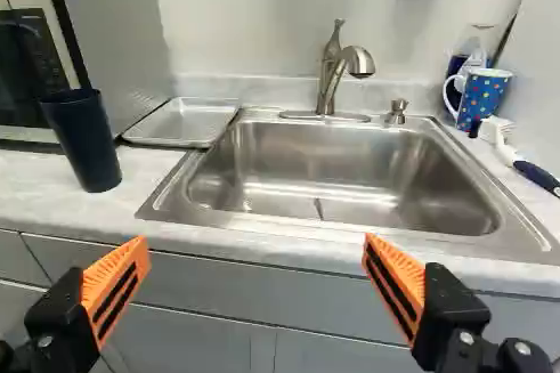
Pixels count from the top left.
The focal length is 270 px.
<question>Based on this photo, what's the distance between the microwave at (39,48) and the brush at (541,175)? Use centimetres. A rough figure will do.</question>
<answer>Looks like 93cm.</answer>
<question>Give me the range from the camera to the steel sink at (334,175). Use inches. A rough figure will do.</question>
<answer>32in from the camera.</answer>
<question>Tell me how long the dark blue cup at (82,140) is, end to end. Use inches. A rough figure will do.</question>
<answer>About 7in.</answer>
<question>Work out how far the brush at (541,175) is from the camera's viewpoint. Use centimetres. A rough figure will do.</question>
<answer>The camera is 48cm from the brush at (541,175).</answer>
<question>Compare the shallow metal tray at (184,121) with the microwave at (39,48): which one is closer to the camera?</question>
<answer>the microwave</answer>
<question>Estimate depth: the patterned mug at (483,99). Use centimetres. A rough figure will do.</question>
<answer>Estimated at 63cm.</answer>
